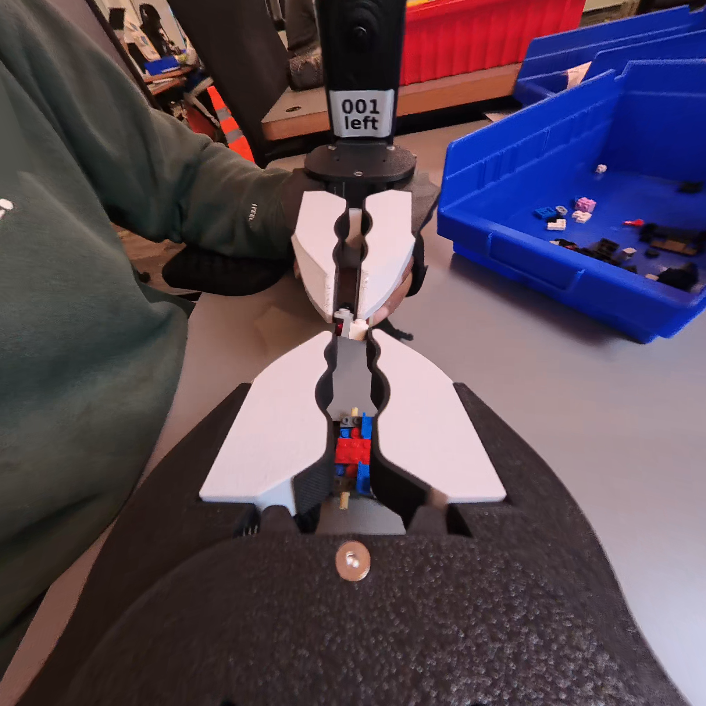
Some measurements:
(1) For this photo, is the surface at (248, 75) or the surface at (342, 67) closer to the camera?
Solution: The surface at (342, 67).
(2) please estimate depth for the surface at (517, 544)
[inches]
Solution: Approx. 2.2 inches.
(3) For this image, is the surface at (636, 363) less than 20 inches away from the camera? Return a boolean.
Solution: True
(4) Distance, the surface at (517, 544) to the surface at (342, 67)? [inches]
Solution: Approx. 9.0 inches.
